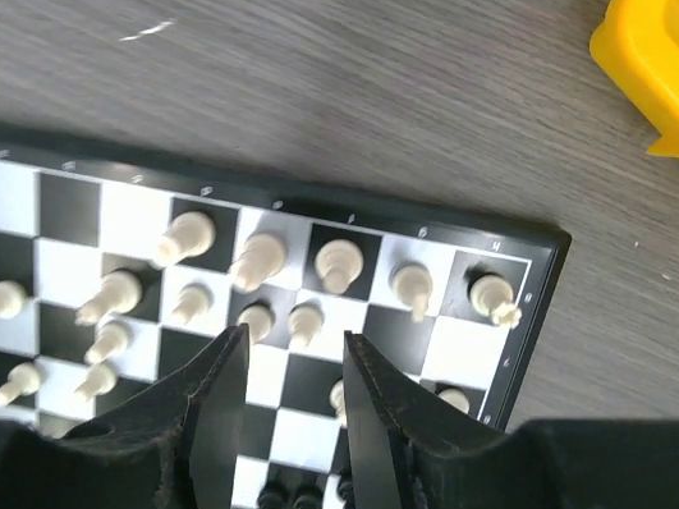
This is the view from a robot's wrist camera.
<question>Should the hand be moved left or right to match up with the yellow bin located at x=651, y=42? Reply in plain English.</question>
<answer>Relative to the gripper, the yellow bin is on the right.</answer>
<question>is the gripper right of the white pawn located at x=7, y=298
Reply YES or NO.</question>
<answer>YES</answer>
<question>Is the board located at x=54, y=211 still farther away than 52 mm along the line the tool tip is pointing? Reply YES or NO.</question>
<answer>YES</answer>
<question>What's the along-axis gap between the gripper tips and the white pawn located at x=7, y=298? No need to be exact. Reply in plain English.</question>
<answer>Depth-wise, along the approach, the white pawn located at x=7, y=298 lies in front of the fingers by 61 mm.</answer>
<question>Distance from the jaw tips to the yellow bin along the approach axis? No need to be exact. Reply in plain English.</question>
<answer>Along where the gripper points, the separation between its tips and the yellow bin is 63 mm.</answer>
